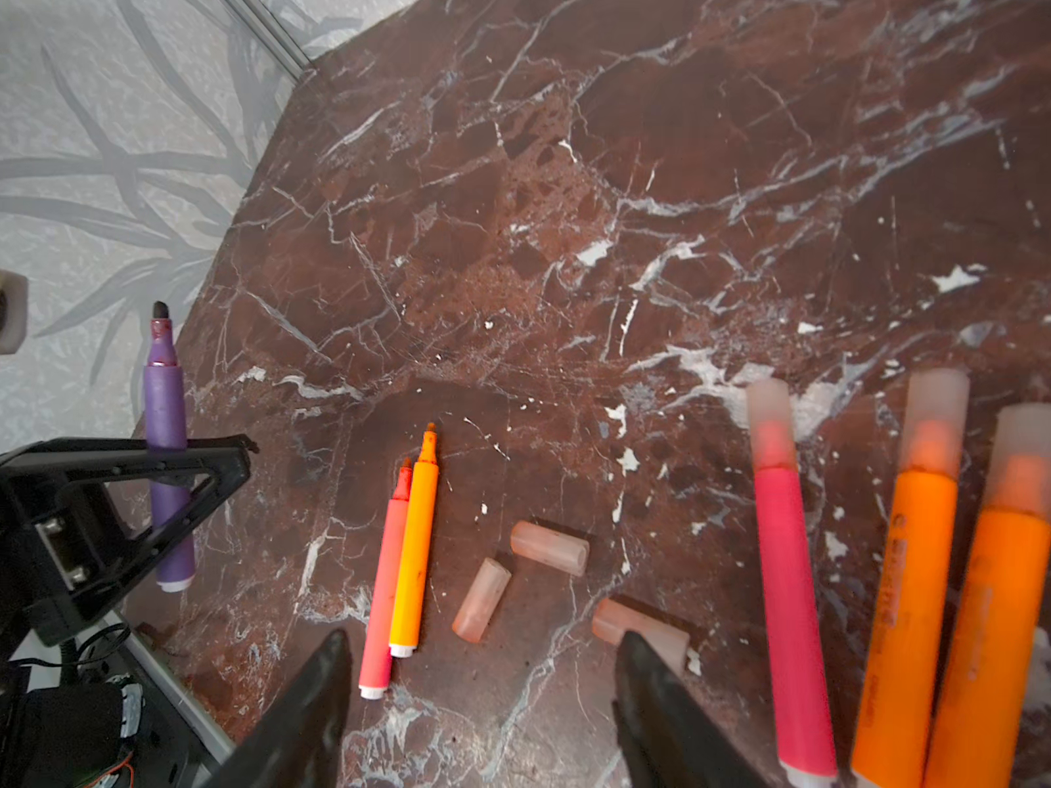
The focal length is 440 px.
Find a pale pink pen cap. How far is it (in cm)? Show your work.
Position in the image: (937, 387)
Edge pixels: (928, 471), (941, 368)
Apparent size = √((941 − 928)² + (471 − 368)²) = 104 px
Real size ≈ 3.6 cm
Distance from the camera = focal length × real size ÷ apparent size = 440 × 3.6 ÷ 104 = 15.2 cm
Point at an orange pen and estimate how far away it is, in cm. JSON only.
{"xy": [894, 718], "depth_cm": 13.4}
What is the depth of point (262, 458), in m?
0.381
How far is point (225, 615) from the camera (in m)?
0.336
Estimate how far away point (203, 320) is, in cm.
54.7
